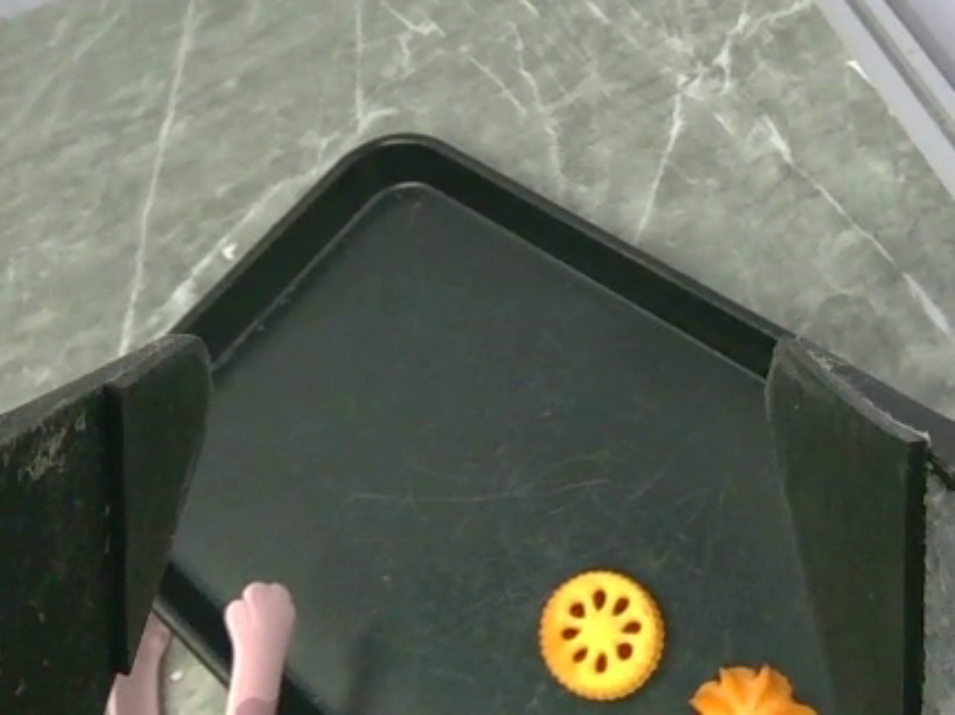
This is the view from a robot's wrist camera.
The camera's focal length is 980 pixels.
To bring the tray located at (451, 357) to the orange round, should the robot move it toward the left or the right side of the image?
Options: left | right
right

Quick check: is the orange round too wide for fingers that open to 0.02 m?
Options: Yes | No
Yes

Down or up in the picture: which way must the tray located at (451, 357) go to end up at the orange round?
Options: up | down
down

